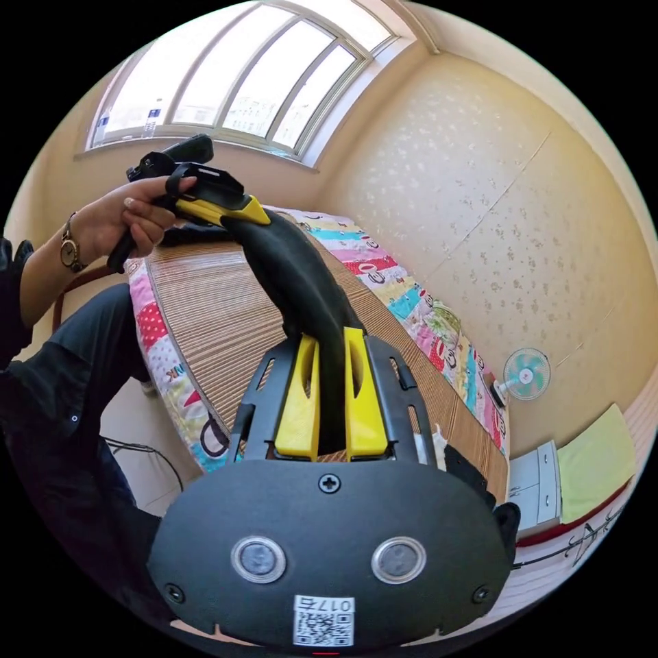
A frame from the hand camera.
Input: How far does the spot at pixel (x=222, y=331) sit from the spot at pixel (x=434, y=336)? (Unit: inches) Leave out the unit.
Output: 46.6
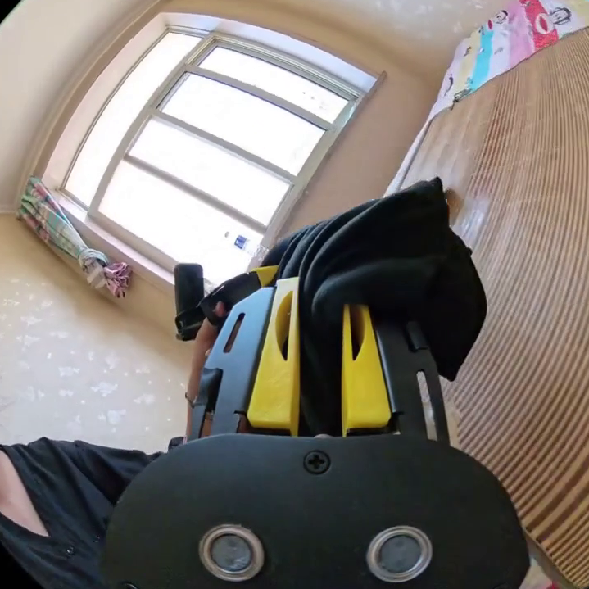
Input: How far does the spot at pixel (x=384, y=168) sit from the spot at pixel (x=222, y=173)? (Unit: inches) Leave out the unit.
Output: 43.1
